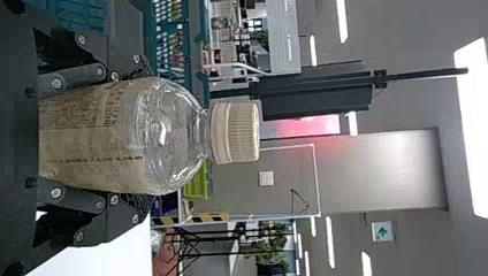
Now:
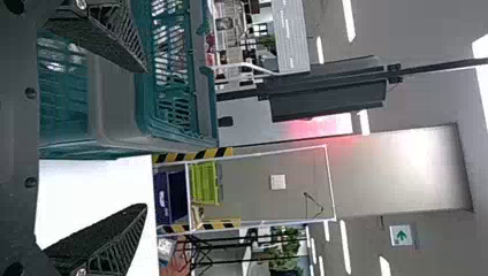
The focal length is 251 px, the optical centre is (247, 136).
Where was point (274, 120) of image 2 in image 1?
[265, 118]
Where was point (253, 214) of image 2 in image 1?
[242, 208]
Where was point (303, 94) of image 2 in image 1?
[293, 95]
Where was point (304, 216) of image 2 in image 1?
[290, 212]
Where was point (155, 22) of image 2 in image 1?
[158, 29]
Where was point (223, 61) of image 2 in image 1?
[217, 60]
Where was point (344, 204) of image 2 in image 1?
[329, 201]
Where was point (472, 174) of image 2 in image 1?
[448, 176]
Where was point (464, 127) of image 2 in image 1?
[443, 131]
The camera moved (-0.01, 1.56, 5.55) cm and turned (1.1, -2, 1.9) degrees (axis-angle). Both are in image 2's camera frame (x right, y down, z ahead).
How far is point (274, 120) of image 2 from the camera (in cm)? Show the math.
Same point in image 1: (265, 118)
Lens distortion: small
Without the rotation = (265, 118) rotated by (-1.1, 2, -1.9) degrees = (273, 122)
Shift in y = 122 - 120 = 2 px, too small to triangulate
Depth by eye ≈ 162.4 cm
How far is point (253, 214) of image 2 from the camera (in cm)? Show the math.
Same point in image 1: (242, 208)
Lens distortion: small
Without the rotation = (242, 208) rotated by (-1.1, 2, -1.9) degrees = (253, 213)
Shift in y = 213 - 214 = -1 px, too small to triangulate
Depth by eye ≈ 218.2 cm
